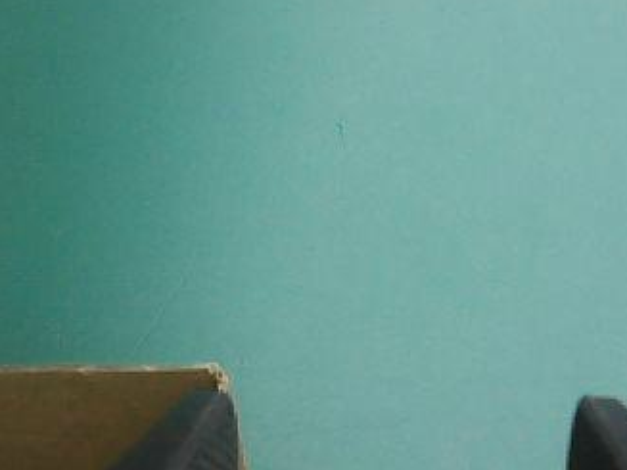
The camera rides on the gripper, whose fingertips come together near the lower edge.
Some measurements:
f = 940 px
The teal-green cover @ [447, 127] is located 356 millimeters from the end effector's fingertips.
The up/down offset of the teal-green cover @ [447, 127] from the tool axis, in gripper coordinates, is 53 millimeters down.
